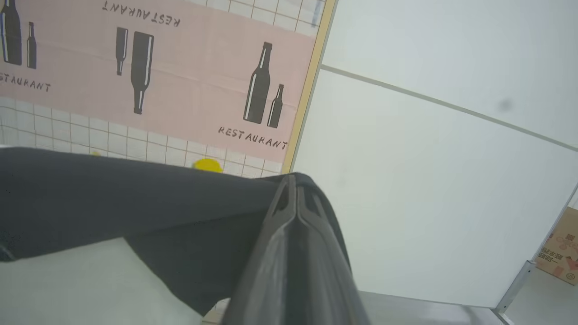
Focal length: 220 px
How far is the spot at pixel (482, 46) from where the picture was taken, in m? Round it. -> around 0.57 m
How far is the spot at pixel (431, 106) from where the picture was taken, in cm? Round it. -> around 63 cm
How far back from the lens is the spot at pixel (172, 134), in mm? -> around 514 mm
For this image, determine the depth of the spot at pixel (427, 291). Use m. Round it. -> around 0.85 m
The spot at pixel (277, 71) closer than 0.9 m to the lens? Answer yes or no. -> yes
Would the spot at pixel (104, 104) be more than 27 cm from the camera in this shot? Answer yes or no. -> yes
